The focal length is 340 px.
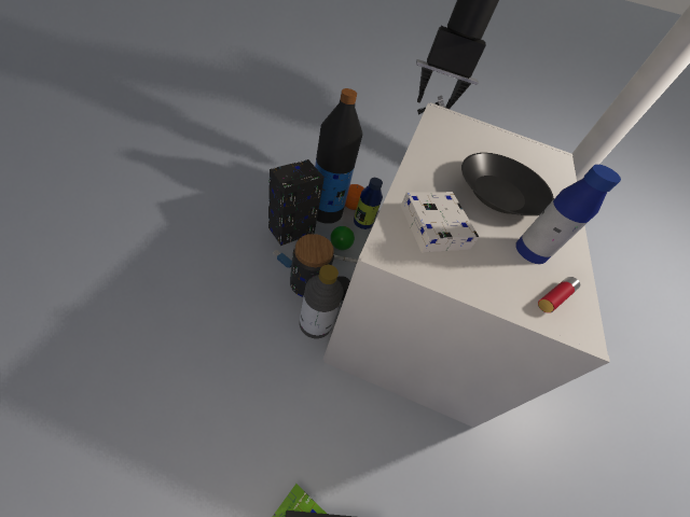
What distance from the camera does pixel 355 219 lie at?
0.860m

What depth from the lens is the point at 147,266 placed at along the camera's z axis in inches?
26.90

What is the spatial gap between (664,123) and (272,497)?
2.390m

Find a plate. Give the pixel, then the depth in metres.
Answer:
(506, 184), 0.541 metres

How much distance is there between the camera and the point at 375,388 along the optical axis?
2.027ft

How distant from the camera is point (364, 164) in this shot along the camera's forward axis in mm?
1038

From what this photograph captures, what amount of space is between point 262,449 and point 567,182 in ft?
2.203

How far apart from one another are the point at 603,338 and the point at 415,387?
0.284 metres

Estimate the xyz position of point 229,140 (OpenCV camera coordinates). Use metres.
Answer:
(-0.336, -0.342, 0.984)

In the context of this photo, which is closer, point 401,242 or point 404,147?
point 401,242

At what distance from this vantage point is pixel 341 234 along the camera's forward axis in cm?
76.5

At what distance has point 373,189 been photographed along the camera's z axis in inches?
30.62

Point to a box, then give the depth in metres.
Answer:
(293,200), 0.690 metres

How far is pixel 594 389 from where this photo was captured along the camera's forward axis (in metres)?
0.702

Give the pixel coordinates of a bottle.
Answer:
(566,214)

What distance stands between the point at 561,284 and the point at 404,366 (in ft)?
0.822

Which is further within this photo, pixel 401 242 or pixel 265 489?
pixel 265 489

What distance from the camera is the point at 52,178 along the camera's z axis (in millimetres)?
777

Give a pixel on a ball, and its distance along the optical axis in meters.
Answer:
[342,238], 0.764 meters

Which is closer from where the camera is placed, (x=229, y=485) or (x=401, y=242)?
(x=401, y=242)

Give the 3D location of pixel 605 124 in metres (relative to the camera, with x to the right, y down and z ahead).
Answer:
(0.571, -0.294, 0.745)
